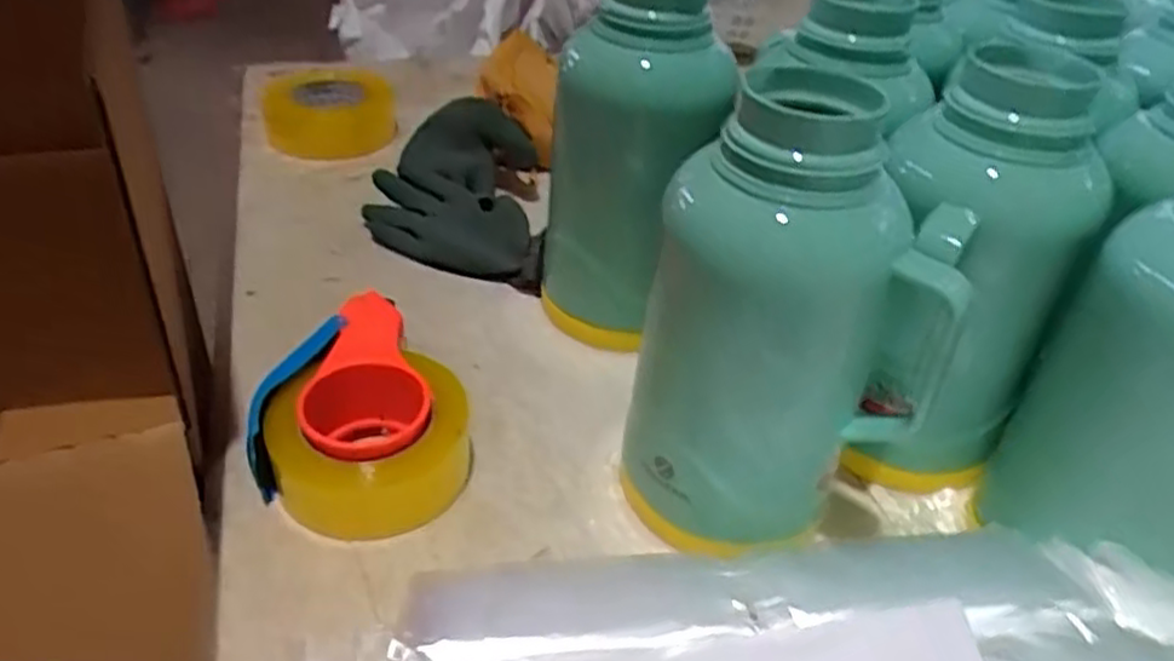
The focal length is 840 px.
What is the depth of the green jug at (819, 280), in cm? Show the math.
Edge pixels: (819, 68), (737, 555)
Actual size ≈ 26.8 cm
Size in the image = √((819 - 737)² + (555 - 68)²) = 494 px
Depth = focal length × actual size / size in the image = 840 × 26.8 / 494 = 45.6 cm
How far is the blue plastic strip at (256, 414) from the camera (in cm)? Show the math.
Edge pixels: (339, 314), (263, 502)
Actual size ≈ 13.0 cm
Size in the image = √((339 - 263)² + (502 - 314)²) = 203 px
Depth = focal length × actual size / size in the image = 840 × 13.0 / 203 = 53.8 cm
